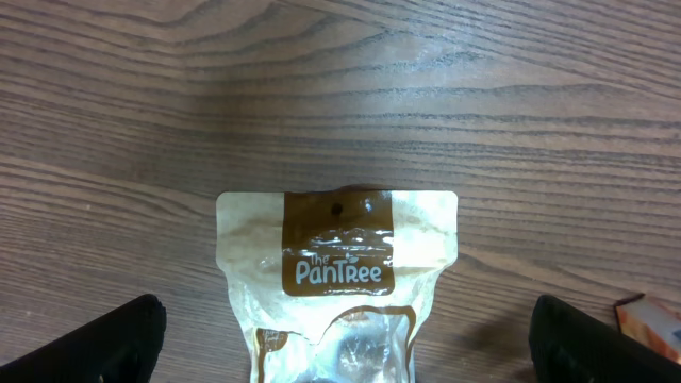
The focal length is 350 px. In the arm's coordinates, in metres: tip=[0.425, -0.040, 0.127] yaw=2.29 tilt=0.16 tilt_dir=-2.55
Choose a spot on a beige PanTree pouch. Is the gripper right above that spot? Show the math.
Beige PanTree pouch: pixel (334, 256)
Where the gripper would land: (336, 184)
Offset right in the picture ≈ -0.002 m
Offset up in the picture ≈ -0.041 m
Picture right, in the arm's axes = (cos(yaw), sin(yaw)) = (cos(2.29), sin(2.29)) = (-0.659, 0.752)
Picture up, in the arm's axes = (-sin(yaw), cos(yaw)) = (-0.752, -0.659)
Move = offset right · picture right + offset up · picture up = -0.002 · (-0.659, 0.752) + (-0.041) · (-0.752, -0.659) = (0.032, 0.026) m
Goal = tip + move = (0.425, -0.040) + (0.032, 0.026) = (0.457, -0.014) m
Distance to move = √(0.032² + 0.026²) = 0.041 m
Lined up (within 0.02 m)? 0.041 ≥ 0.02, so no
